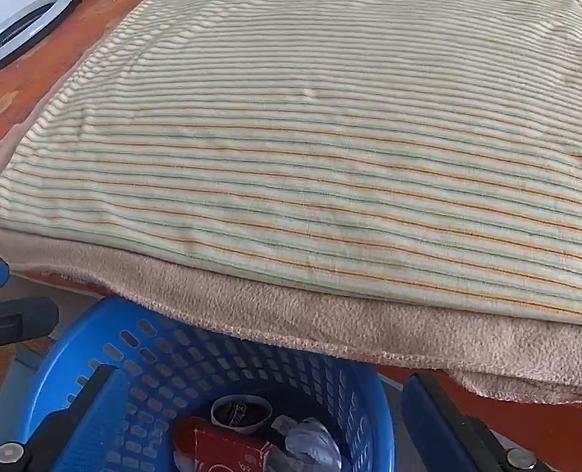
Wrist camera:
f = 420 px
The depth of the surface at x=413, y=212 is 21 centimetres.
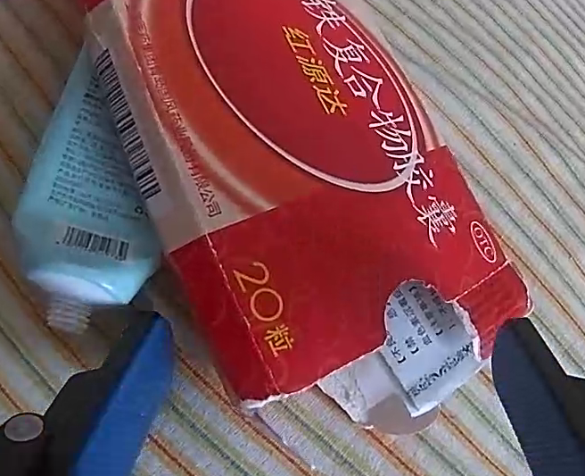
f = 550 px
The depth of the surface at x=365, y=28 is 15 centimetres.
